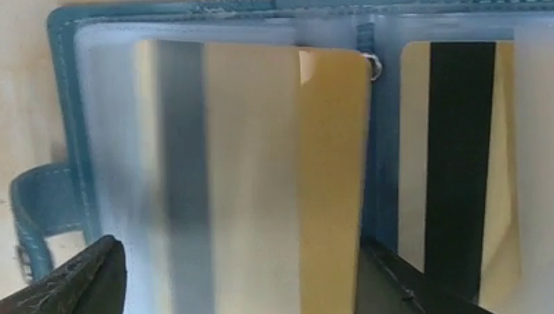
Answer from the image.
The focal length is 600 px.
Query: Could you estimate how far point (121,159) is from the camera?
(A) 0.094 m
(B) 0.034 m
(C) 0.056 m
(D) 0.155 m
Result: (D) 0.155 m
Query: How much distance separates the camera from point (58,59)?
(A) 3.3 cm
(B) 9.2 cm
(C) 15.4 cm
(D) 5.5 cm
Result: (C) 15.4 cm
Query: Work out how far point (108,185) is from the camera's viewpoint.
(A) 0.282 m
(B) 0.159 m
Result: (B) 0.159 m
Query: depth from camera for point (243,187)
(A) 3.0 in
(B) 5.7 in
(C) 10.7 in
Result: (B) 5.7 in
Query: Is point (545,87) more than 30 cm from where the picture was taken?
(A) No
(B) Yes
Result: (A) No
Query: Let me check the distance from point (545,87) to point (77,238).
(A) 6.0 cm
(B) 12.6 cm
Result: (B) 12.6 cm
